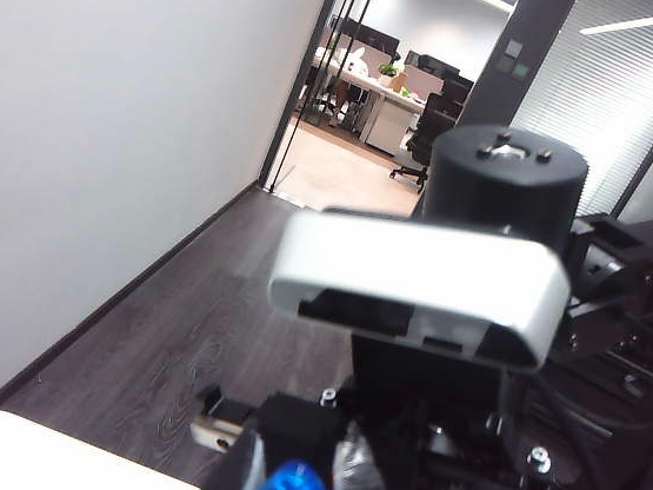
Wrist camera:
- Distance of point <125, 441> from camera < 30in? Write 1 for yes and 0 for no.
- 0
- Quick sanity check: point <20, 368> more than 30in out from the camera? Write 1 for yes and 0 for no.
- 1
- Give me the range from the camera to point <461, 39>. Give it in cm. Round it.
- Point <461, 39> sits about 375cm away.
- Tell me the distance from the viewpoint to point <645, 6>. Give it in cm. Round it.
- Depth: 193cm.
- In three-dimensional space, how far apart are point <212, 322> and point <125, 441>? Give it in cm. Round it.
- Somewhere around 67cm.
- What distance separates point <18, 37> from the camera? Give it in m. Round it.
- Somewhere near 0.89m.
